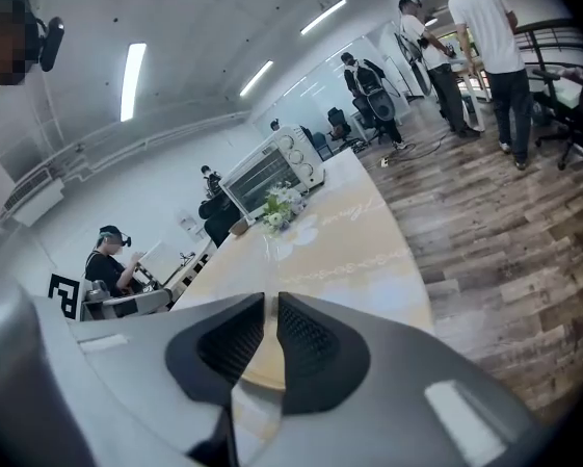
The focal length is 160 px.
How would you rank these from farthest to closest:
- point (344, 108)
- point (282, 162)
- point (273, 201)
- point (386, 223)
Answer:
point (344, 108) → point (282, 162) → point (273, 201) → point (386, 223)

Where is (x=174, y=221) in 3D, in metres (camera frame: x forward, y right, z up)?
(2.616, -2.323, 0.203)

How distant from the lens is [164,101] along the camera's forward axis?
6.965 ft

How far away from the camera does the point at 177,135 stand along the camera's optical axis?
2.516 meters

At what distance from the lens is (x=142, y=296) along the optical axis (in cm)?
15.6

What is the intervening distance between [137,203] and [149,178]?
578 mm

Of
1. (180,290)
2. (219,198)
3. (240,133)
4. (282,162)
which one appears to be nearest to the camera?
(282,162)

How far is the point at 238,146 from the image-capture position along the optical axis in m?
4.135

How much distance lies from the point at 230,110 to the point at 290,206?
515.1 centimetres

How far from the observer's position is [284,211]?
1.634ft

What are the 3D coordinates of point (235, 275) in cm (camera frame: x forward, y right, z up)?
(46.8, -17.2, -13.3)

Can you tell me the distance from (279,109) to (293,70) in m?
1.241

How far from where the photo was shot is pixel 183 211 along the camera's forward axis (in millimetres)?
2722

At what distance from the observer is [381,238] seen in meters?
0.254

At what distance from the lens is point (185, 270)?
3.021 feet

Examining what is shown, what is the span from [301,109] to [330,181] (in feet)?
15.002

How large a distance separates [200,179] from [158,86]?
2261 millimetres

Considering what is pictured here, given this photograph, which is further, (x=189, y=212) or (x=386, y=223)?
(x=189, y=212)

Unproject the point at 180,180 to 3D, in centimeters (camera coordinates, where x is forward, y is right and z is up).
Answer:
(277.5, -239.6, 111.5)

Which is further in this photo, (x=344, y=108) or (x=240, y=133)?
(x=240, y=133)

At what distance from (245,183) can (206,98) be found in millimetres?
3826

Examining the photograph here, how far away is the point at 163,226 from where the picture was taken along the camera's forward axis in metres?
2.454
